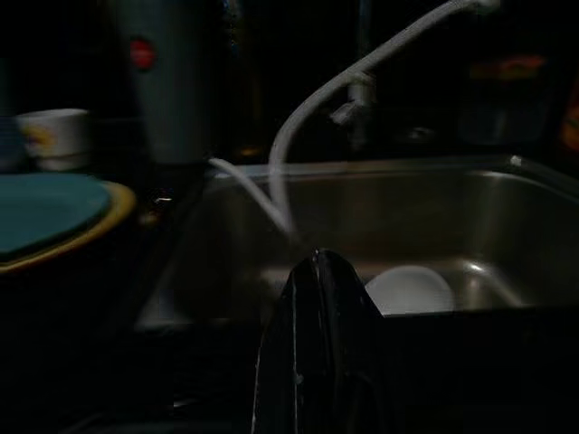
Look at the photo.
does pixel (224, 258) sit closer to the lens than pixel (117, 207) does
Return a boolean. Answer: false
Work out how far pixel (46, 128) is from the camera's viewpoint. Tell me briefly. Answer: Depth: 50.2cm.
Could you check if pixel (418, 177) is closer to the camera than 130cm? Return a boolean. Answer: true
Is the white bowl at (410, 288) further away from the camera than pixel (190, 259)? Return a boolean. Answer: true
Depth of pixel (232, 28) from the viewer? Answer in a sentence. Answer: The depth is 49.8cm.
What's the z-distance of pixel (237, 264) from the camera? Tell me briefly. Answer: Close to 55.8cm.
